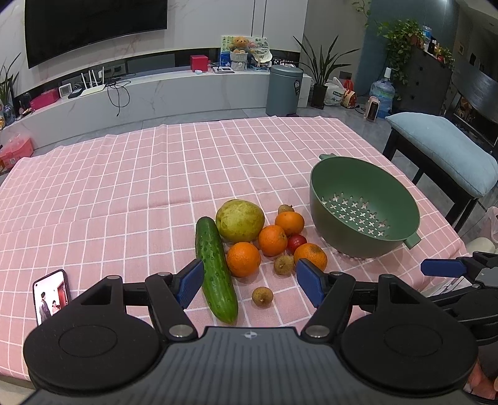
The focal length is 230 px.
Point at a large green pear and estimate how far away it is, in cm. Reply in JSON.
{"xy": [240, 220], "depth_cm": 31.3}
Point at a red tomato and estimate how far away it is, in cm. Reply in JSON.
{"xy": [296, 242], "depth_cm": 33.3}
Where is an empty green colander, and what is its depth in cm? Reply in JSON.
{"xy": [364, 212], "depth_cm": 41.8}
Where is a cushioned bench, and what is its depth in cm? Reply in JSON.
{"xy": [445, 150], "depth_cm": 51.6}
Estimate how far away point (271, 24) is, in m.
1.55
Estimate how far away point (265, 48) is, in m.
1.65
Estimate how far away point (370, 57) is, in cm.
197.2
